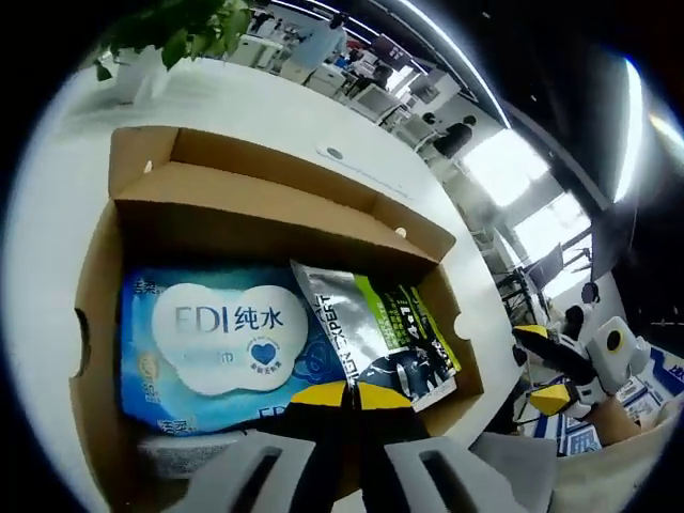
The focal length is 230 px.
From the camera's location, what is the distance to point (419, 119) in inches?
93.63

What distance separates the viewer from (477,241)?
233.6 cm

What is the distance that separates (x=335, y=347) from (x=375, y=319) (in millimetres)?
51

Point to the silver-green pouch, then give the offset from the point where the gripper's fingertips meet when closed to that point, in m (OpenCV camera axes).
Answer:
(376, 337), offset (0.020, -0.007, 0.036)

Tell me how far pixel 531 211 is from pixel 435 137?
244.9 centimetres

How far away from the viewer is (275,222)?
0.418 ft

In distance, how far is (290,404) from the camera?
83 millimetres

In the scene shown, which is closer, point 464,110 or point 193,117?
point 193,117

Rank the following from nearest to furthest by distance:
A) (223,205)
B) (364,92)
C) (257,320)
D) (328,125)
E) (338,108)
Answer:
1. (223,205)
2. (257,320)
3. (328,125)
4. (338,108)
5. (364,92)

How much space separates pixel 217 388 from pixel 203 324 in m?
0.040

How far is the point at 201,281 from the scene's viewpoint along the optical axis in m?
0.125

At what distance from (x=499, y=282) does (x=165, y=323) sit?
1.188 metres

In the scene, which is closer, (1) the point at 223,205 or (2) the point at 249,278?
(1) the point at 223,205

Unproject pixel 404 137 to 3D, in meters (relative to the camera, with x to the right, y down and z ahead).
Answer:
(0.736, -2.002, 2.683)

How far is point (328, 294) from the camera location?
15.8 centimetres

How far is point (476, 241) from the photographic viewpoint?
234.9cm

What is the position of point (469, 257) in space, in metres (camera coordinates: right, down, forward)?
(0.382, -0.070, 0.663)

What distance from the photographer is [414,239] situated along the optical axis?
274 millimetres
